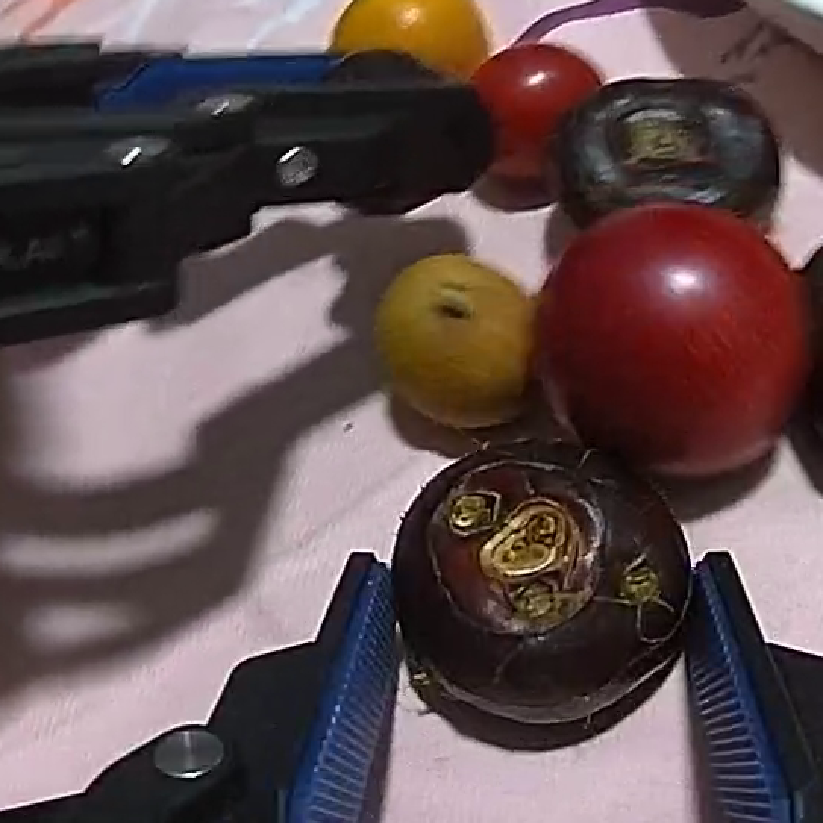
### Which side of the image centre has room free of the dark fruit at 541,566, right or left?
left

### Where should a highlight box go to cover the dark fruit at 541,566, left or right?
right

